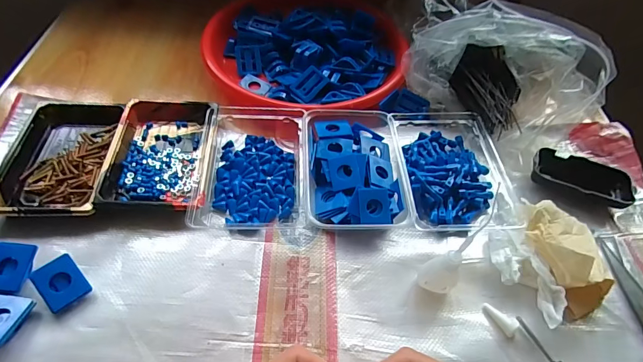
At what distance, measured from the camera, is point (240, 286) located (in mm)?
369

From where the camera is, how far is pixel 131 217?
1.317 ft

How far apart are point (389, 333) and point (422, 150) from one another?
0.745ft

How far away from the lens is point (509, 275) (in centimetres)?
37.2

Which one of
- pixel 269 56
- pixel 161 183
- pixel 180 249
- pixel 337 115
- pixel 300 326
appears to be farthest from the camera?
pixel 269 56

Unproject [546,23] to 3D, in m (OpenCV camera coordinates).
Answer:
(0.294, -0.205, 0.499)

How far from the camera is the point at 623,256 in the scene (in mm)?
417

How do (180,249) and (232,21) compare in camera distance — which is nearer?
(180,249)

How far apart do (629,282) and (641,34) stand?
1.08 meters

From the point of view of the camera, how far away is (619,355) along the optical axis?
0.35 metres

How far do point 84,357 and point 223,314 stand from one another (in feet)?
0.38

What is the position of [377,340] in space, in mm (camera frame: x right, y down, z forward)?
(50, 143, 345)

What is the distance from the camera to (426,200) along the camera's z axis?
427 mm

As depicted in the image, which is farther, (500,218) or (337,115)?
(337,115)

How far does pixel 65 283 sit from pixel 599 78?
2.121 ft

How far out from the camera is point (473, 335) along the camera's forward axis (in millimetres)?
353

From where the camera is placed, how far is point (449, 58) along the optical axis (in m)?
0.51

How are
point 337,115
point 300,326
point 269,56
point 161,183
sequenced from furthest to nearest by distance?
point 269,56 → point 337,115 → point 161,183 → point 300,326

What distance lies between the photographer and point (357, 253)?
402 millimetres

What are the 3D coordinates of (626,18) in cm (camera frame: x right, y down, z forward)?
(90.4, -48.2, 113.8)

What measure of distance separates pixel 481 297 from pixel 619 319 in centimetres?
13.3

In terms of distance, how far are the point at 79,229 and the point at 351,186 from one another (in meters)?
0.28

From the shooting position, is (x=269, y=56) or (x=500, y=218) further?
(x=269, y=56)
